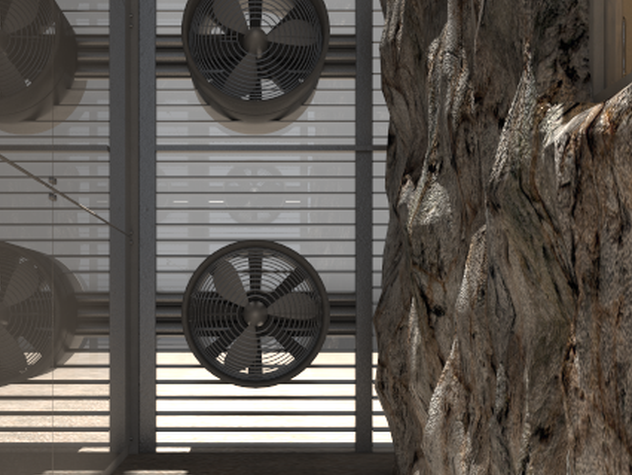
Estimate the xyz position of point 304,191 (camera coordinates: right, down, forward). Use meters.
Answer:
(-0.15, -0.54, 15.76)

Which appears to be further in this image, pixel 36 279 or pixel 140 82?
pixel 140 82

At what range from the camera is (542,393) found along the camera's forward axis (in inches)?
258

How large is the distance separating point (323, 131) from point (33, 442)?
26.5 ft

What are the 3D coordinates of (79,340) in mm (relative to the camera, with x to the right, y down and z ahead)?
(-1942, 842, 10723)

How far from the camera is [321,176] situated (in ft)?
51.3

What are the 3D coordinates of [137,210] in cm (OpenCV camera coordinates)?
(-209, -31, 1543)

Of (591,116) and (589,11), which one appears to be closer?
(591,116)

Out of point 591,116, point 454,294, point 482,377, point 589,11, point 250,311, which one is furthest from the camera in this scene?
point 250,311

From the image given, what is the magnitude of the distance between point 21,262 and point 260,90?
7697mm

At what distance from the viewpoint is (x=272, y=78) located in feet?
51.5

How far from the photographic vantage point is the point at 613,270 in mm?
4986

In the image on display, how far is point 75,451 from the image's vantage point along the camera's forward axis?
10.4m

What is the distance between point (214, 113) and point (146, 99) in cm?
83

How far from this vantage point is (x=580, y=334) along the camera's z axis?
17.4 ft

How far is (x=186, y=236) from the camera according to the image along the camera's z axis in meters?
15.7

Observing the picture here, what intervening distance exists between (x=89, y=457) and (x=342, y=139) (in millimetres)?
5891

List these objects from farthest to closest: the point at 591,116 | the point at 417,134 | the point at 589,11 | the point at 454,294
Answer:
the point at 417,134 → the point at 454,294 → the point at 589,11 → the point at 591,116

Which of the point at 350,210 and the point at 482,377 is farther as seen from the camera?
the point at 350,210

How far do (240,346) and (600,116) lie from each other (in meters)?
9.72

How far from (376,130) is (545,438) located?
968cm

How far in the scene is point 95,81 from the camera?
39.3 feet

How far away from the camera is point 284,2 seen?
48.3 ft
